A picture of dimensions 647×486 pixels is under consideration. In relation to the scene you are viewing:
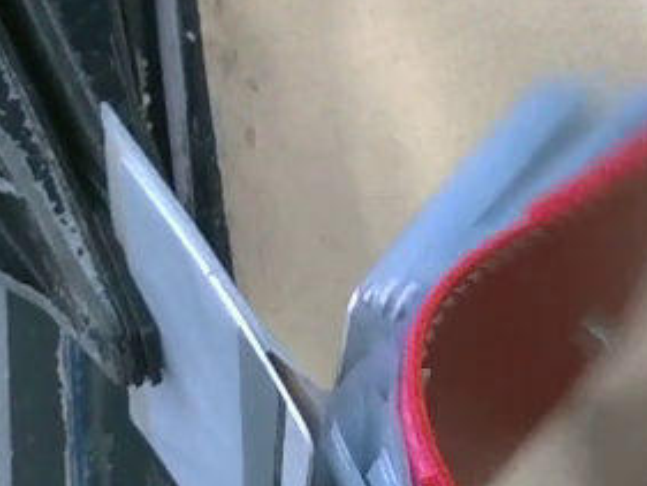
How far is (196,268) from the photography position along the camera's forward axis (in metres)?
0.141

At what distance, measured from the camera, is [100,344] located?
0.550 feet

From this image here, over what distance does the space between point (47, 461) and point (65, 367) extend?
3.9 centimetres

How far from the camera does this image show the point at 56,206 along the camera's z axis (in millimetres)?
162

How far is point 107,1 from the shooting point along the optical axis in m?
0.174

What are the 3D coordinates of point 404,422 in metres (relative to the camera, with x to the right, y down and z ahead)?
(0.009, 0.020, 0.111)

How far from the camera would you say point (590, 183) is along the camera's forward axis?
0.450 ft

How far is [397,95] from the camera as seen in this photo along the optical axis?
12.21 inches

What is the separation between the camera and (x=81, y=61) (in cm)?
16.9

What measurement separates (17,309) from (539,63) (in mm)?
271

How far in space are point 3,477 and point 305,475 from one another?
13.07 inches

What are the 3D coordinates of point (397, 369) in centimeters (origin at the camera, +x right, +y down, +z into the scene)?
(0.9, 1.5, 11.9)

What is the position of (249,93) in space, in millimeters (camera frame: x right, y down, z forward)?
(-27, -53, 365)

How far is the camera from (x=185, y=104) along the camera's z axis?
0.396 meters

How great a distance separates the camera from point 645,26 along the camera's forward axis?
0.825ft
